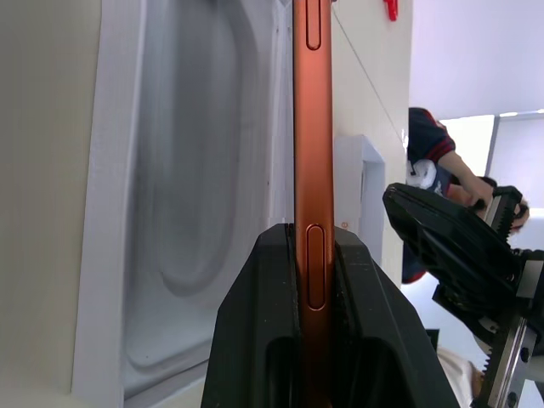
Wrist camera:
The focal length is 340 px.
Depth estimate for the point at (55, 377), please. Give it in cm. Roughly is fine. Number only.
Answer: 10
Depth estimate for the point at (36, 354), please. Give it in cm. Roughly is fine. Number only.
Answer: 10
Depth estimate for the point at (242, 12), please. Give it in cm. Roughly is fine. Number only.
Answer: 17
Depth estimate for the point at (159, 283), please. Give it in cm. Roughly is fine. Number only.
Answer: 13
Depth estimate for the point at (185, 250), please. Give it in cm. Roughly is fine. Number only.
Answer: 14
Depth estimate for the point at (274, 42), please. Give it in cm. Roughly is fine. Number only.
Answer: 20
